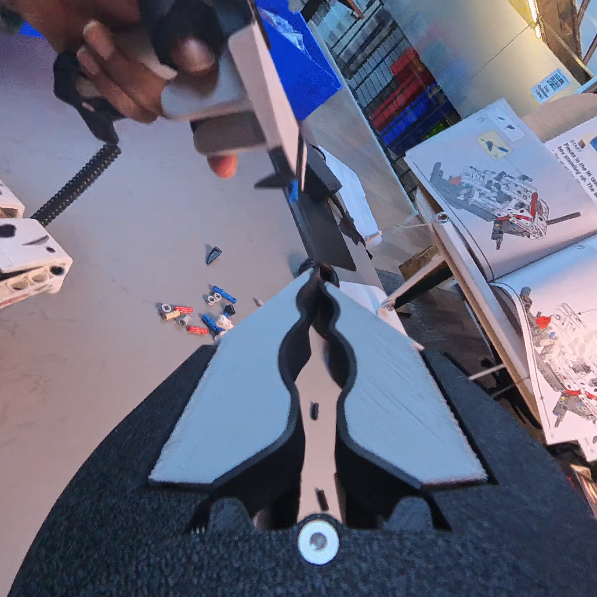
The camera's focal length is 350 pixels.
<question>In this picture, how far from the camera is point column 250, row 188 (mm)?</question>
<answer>467 millimetres</answer>
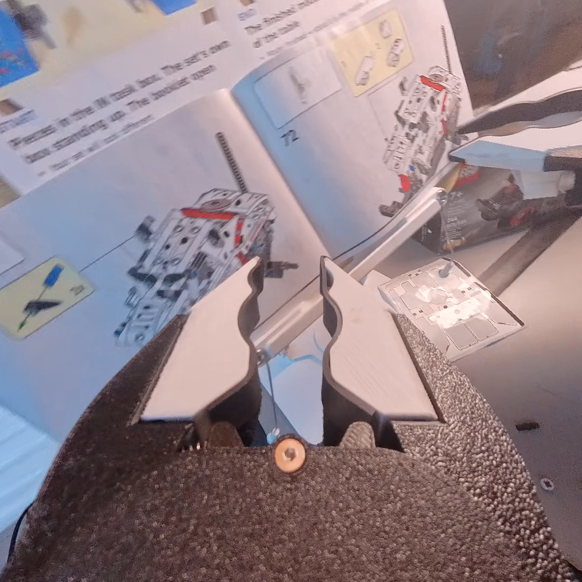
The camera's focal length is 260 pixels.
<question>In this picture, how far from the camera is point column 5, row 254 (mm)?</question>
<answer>121 millimetres</answer>
